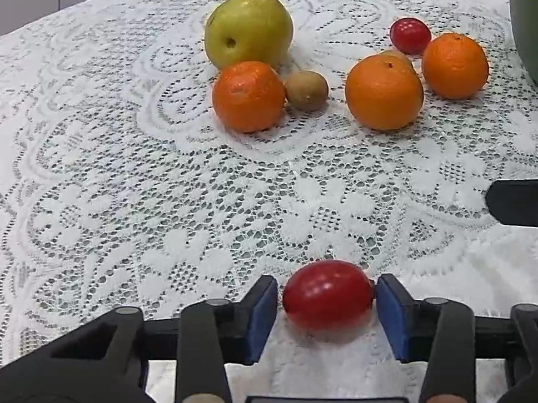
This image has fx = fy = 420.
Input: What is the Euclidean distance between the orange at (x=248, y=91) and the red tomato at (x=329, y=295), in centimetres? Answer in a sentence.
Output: Between the orange at (x=248, y=91) and the red tomato at (x=329, y=295), the distance is 12.8 centimetres.
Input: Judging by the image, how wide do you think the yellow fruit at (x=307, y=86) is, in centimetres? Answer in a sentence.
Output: To fit around the yellow fruit at (x=307, y=86), the fingers should spread 2.6 centimetres.
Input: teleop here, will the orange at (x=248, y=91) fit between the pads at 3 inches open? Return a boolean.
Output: True
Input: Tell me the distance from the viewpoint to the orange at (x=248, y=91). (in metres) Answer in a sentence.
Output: The distance between the lens and the orange at (x=248, y=91) is 0.225 metres.
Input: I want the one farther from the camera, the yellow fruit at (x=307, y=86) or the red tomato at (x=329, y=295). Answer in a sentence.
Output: As for the yellow fruit at (x=307, y=86) and the red tomato at (x=329, y=295), the farther away is the yellow fruit.
